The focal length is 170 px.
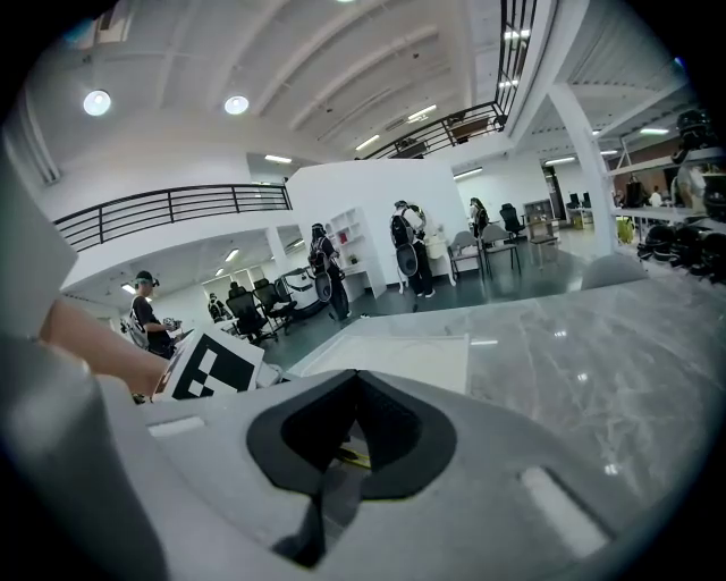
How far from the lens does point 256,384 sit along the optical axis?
129 millimetres

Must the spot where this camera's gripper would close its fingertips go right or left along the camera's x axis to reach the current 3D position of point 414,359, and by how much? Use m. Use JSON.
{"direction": "right", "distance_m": 0.086}

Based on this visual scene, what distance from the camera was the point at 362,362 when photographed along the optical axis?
265 mm

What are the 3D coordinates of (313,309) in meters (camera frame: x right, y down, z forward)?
(-0.974, 0.504, 3.565)

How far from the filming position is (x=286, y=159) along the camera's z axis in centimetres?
481.5

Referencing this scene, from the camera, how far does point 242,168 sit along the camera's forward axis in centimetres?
338.7

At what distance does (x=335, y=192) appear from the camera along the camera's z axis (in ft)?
11.640

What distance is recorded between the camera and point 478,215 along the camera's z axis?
145.33 inches

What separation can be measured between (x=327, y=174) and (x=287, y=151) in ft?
9.259

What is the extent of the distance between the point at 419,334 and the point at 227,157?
559.3cm

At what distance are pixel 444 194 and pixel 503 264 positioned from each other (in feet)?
5.423

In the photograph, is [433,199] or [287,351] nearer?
[287,351]

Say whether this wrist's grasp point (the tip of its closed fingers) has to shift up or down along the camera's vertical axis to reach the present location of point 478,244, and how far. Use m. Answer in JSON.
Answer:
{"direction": "up", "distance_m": 0.689}

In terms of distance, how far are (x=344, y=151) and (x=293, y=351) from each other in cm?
806.5

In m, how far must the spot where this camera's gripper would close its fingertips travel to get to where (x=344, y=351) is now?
0.218

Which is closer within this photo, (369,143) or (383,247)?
(383,247)

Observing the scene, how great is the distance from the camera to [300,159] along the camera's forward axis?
5069 millimetres

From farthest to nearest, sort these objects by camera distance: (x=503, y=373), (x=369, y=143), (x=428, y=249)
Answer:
1. (x=369, y=143)
2. (x=428, y=249)
3. (x=503, y=373)

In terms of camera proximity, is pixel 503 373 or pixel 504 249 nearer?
pixel 503 373

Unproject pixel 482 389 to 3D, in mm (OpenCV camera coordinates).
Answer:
(188, 159, 204)

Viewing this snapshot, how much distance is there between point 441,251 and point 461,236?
1.485ft

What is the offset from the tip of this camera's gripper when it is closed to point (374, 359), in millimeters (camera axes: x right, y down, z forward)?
(32, 65, 156)

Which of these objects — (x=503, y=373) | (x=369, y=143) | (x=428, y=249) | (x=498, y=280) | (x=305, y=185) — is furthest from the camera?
(x=369, y=143)

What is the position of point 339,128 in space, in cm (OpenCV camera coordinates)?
(-74.3, -597.4, 515.1)

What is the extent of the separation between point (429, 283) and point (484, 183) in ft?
11.997

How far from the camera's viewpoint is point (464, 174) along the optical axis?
3.671 meters

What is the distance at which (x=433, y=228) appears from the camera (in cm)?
280.9
